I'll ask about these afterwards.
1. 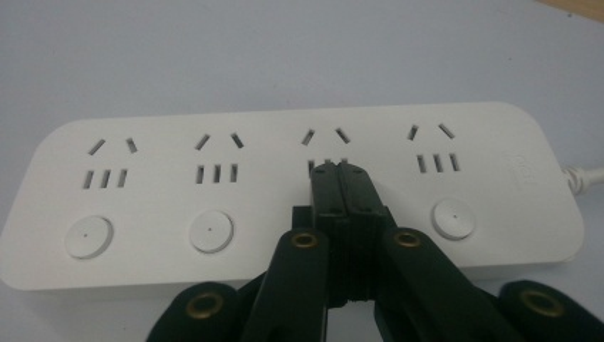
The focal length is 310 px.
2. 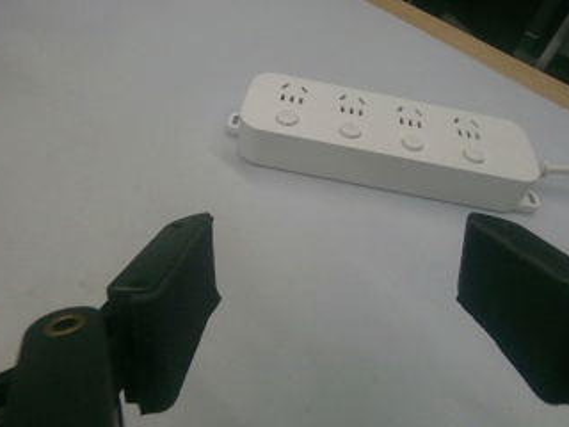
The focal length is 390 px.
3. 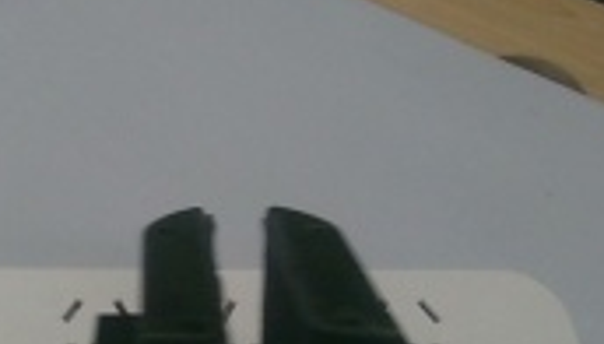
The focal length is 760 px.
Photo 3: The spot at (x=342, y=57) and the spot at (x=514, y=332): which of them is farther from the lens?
The spot at (x=342, y=57)

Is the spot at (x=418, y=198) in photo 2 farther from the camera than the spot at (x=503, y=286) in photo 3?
Yes

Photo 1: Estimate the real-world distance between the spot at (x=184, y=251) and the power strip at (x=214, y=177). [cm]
2.8 centimeters

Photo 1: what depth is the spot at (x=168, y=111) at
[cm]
16.4 centimeters

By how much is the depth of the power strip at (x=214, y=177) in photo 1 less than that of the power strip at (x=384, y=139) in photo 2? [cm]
13.3 centimeters

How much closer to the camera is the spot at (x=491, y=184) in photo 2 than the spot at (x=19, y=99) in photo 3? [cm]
3.9 centimeters

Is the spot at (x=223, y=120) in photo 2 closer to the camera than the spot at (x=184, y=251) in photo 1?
No

